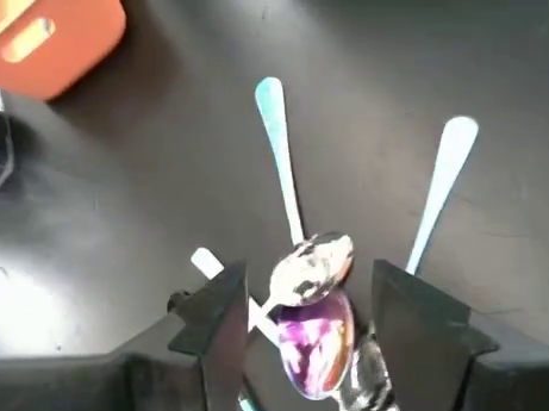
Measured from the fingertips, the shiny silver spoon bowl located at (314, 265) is twelve centimetres away.
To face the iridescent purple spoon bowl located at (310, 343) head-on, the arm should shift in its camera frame down.
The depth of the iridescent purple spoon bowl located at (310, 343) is twenty centimetres.
